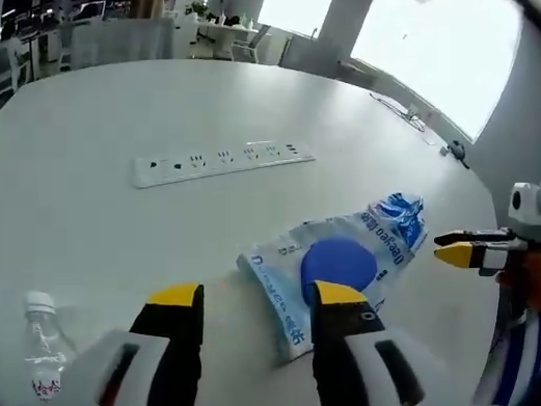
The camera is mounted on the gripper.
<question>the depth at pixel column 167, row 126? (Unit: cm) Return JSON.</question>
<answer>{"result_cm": 32}</answer>
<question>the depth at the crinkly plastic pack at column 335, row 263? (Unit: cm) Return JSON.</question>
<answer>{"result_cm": 23}</answer>
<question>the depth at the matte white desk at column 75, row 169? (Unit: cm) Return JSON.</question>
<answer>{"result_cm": 20}</answer>
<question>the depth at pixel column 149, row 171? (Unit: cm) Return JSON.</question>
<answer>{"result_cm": 24}</answer>
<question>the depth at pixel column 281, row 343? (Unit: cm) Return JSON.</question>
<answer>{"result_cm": 17}</answer>
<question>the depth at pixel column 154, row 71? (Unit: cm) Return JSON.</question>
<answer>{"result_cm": 48}</answer>
